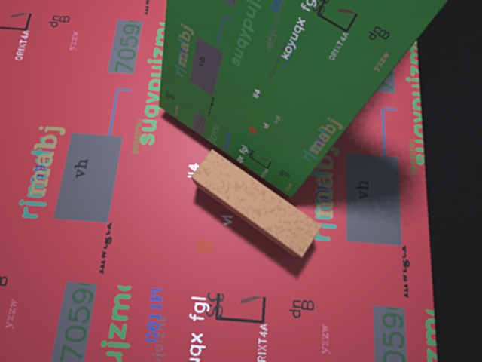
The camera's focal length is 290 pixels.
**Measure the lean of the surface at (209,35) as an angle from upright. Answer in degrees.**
28

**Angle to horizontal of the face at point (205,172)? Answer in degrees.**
0

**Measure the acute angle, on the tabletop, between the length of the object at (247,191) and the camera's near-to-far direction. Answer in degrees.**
56

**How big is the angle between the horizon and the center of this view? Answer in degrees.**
77

